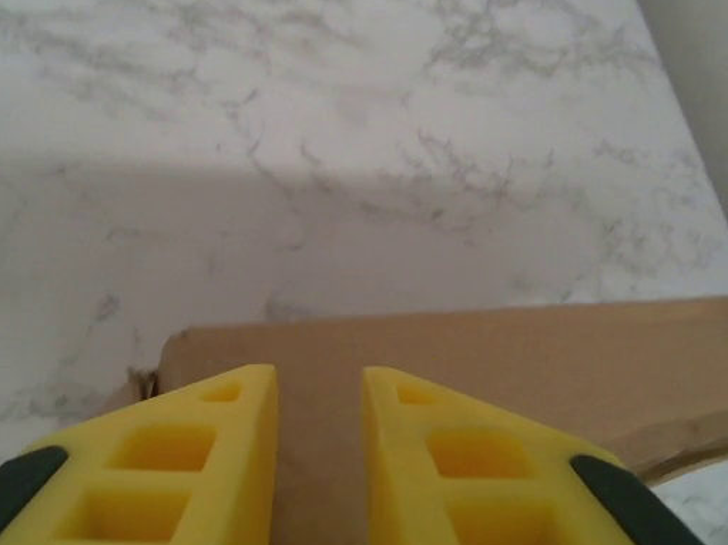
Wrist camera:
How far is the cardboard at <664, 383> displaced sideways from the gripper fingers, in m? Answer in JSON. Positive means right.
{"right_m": 0.125}

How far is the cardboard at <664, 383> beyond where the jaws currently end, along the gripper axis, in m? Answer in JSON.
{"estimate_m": 0.080}

